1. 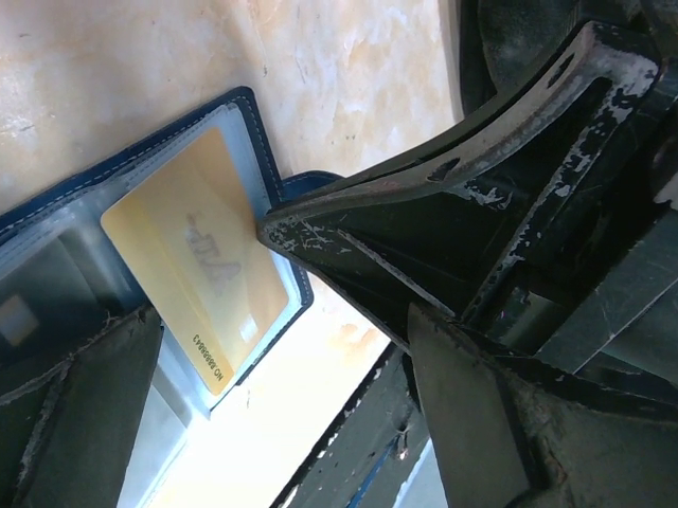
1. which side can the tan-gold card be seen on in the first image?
left
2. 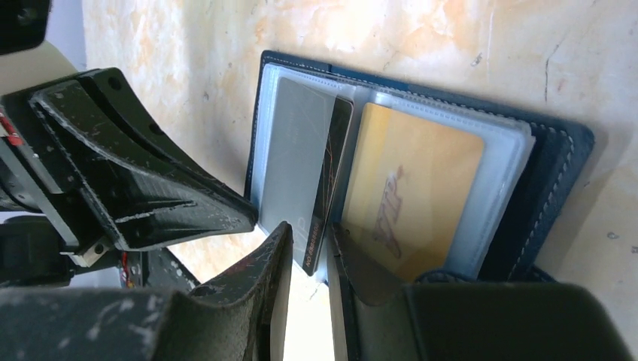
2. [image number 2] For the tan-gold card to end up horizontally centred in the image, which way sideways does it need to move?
left
